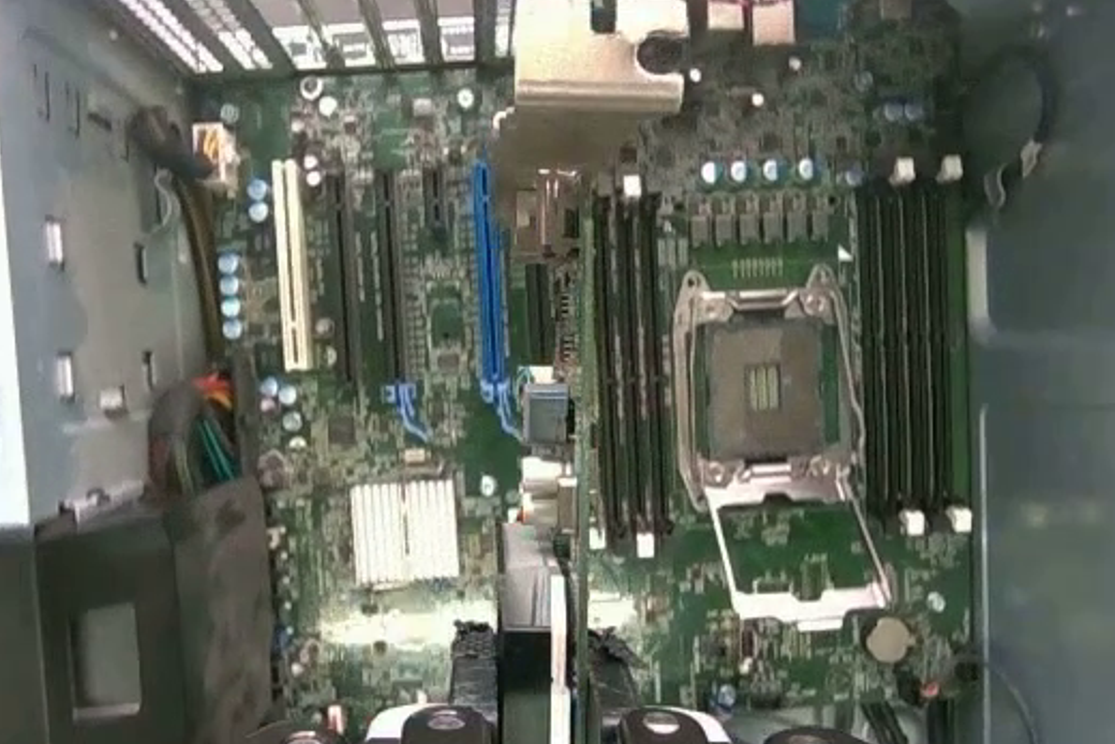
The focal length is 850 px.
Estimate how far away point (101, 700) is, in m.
0.235
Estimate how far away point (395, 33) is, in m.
0.319
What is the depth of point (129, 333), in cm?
28.9
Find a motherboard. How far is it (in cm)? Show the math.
Pixel: (740, 354)
Endpoints: (246, 381), (963, 344)
Apparent size = √((963 - 246)² + (381 - 344)²) = 718 px
Physical size ≈ 30.9 cm
Distance from the camera = focal length × physical size / apparent size = 850 × 30.9 / 718 = 36.6 cm
